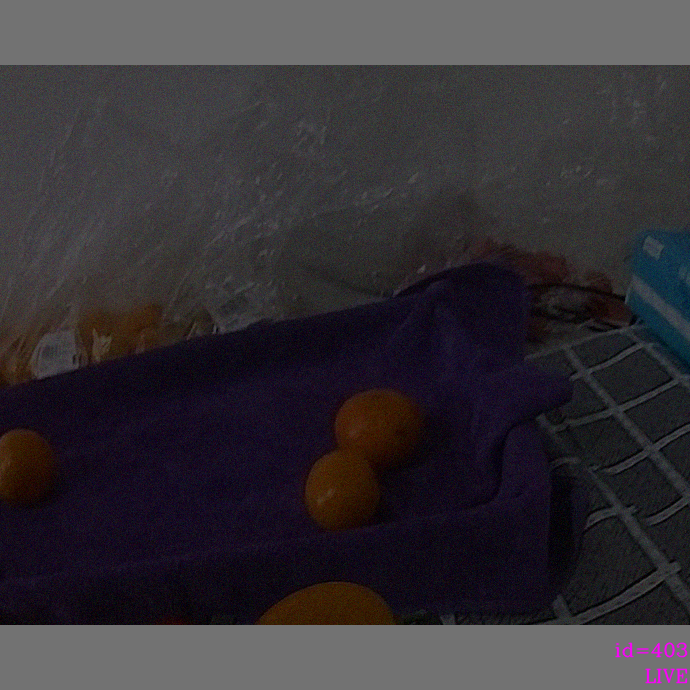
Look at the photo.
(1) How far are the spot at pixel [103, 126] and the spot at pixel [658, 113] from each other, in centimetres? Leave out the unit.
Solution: 41.2
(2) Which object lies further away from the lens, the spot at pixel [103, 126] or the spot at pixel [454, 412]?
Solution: spot at pixel [103, 126]
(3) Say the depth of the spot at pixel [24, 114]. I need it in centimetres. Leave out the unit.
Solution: 46.5
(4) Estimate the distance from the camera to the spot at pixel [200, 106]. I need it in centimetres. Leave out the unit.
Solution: 47.9
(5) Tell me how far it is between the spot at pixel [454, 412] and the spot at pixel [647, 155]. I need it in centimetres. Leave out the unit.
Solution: 28.0
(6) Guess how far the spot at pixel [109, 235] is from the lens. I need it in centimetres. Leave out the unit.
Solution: 45.1
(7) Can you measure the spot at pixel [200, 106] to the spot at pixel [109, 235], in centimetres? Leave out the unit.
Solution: 13.6
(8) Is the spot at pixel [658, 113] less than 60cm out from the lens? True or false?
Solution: true
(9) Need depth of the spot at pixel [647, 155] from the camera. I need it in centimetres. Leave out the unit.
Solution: 40.7
